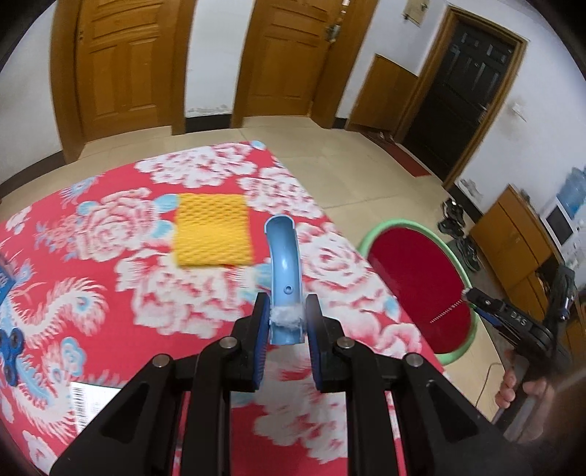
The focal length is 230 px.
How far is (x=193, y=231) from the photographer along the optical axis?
8.10 inches

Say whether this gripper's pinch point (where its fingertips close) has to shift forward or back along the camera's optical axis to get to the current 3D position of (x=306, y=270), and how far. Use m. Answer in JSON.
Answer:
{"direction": "forward", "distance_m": 0.097}

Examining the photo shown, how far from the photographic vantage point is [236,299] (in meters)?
0.191

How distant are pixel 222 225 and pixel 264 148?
0.665 ft

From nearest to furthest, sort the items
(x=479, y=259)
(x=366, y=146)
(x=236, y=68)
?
(x=236, y=68) < (x=479, y=259) < (x=366, y=146)

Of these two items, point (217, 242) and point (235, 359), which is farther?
point (217, 242)

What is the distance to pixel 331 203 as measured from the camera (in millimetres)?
1222

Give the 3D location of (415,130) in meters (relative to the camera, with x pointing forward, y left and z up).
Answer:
(2.139, -1.483, 1.324)

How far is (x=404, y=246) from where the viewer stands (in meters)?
0.387

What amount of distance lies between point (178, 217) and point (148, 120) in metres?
1.705

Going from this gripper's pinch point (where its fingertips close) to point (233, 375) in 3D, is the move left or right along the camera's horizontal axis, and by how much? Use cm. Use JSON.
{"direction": "left", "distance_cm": 1.8}

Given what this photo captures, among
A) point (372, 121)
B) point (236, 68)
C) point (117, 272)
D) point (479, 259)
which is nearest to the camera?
point (117, 272)

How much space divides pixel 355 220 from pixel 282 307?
1134 millimetres

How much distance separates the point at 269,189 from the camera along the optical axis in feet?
0.968

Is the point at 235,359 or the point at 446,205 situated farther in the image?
the point at 446,205

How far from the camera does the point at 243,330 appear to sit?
3.32 inches

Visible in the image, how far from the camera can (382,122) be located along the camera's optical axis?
6.907 feet

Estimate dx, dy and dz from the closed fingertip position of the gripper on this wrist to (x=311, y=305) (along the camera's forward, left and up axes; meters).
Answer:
(-0.022, -0.011, 0.004)

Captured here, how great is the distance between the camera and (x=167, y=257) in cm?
19.9

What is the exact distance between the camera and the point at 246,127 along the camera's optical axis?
1.604 meters

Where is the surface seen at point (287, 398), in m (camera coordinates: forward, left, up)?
(0.146, 0.002, -0.122)

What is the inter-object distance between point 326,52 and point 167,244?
2.238 metres

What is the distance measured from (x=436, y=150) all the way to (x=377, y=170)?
1.086 metres

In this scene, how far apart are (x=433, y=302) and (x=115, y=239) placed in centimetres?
53.7

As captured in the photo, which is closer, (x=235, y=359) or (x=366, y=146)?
(x=235, y=359)

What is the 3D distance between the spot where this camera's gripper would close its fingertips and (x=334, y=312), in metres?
0.089

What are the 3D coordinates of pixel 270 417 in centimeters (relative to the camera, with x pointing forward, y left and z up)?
(13.4, 1.5, -13.4)
